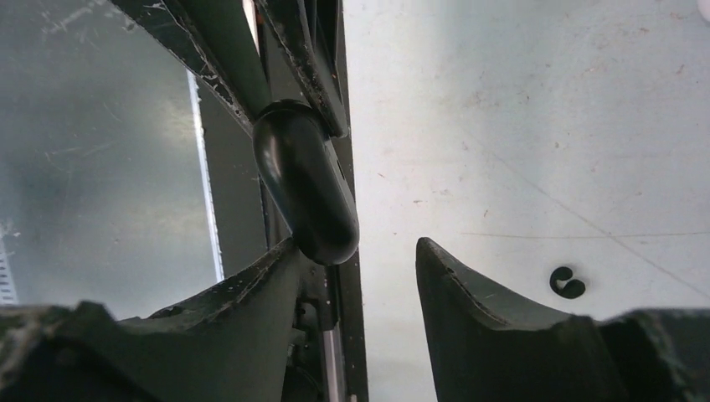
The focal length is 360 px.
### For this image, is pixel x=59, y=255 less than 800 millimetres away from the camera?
Yep

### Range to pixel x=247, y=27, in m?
0.141 metres

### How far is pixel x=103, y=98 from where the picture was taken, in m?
0.386 metres

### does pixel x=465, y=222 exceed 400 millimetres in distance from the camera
Nope

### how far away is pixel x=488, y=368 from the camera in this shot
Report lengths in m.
0.066 metres

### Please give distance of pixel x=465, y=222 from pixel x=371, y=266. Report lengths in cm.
9.7 centimetres

